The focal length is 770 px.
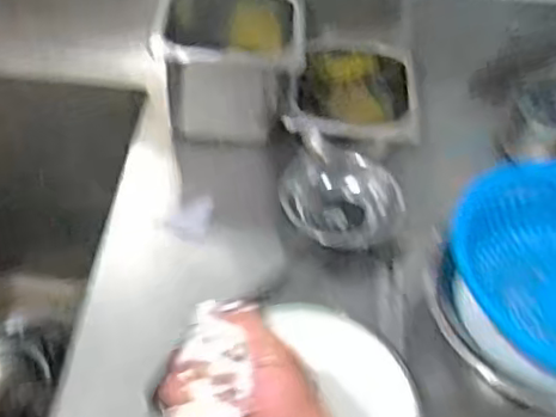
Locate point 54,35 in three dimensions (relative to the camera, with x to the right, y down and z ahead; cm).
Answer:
(-32.3, -25.0, 106.3)

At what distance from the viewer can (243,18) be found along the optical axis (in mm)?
999

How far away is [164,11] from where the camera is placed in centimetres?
89.8

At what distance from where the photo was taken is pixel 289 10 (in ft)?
3.021

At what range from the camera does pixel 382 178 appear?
89.0cm

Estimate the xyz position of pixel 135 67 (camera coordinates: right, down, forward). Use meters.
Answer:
(-0.212, -0.210, 1.113)

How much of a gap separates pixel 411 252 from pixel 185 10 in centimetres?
39.4

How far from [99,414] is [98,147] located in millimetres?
557

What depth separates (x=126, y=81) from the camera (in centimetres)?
112.9

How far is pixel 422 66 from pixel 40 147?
2.016 feet

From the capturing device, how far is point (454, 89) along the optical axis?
39.43 inches

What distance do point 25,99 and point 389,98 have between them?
56.7cm

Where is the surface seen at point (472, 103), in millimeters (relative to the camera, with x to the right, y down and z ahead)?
(240, -134, 987)

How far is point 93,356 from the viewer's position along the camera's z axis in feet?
2.543

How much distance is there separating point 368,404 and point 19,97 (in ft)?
2.432

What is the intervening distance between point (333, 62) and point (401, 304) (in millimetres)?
332

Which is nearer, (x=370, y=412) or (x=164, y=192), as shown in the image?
(x=370, y=412)

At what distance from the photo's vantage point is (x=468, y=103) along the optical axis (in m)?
0.993

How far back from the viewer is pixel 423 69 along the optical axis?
1.029m
